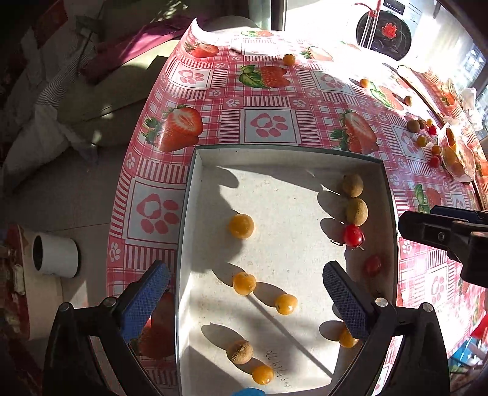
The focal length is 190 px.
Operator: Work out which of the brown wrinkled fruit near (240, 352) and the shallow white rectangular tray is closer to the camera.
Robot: The brown wrinkled fruit.
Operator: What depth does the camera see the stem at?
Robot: Roughly 17.7 cm.
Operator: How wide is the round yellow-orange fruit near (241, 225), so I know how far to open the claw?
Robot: Roughly 2.5 cm.
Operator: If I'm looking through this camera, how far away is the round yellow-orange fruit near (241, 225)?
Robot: Roughly 17.4 cm.
